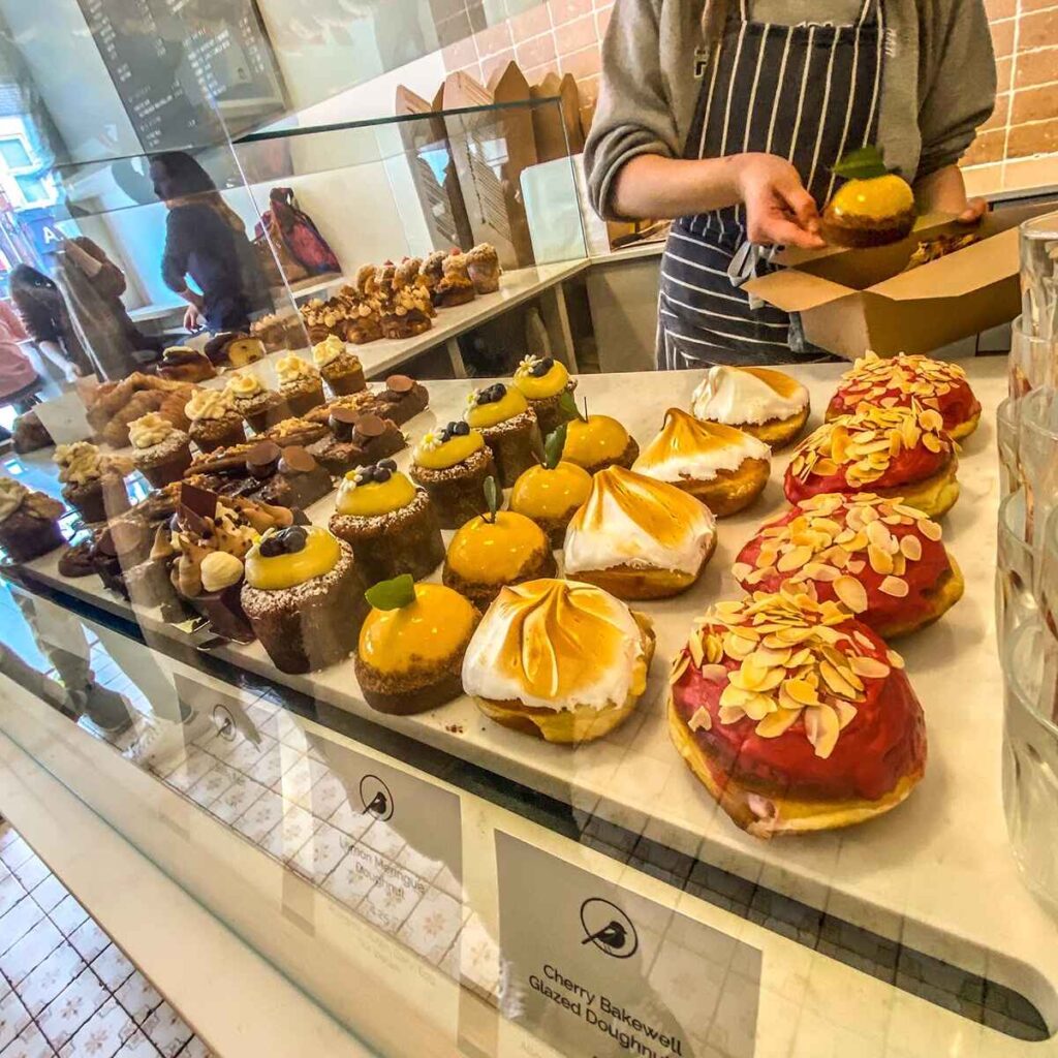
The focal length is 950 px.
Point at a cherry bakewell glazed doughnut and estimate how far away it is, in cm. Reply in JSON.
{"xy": [796, 714], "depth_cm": 33.3}
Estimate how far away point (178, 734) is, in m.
0.477
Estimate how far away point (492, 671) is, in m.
0.404
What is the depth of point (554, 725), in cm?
39.6
